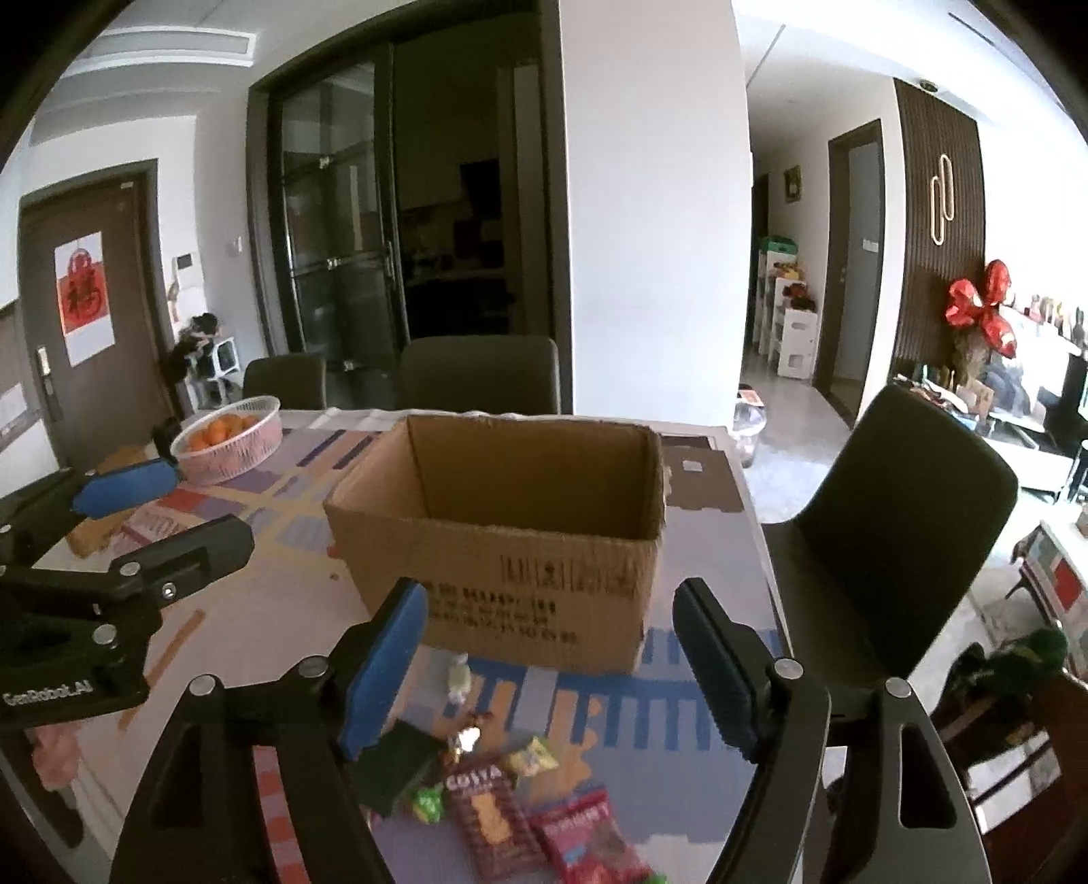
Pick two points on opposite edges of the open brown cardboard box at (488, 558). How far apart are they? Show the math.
True span ~ 20.5 cm
Edge pixels: (479, 656), (503, 418)
Span in pixels = sqrt((503 - 479)**2 + (656 - 418)**2) = 239 px
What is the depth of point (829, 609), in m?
0.578
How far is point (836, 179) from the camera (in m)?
2.091
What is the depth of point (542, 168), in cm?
121.5
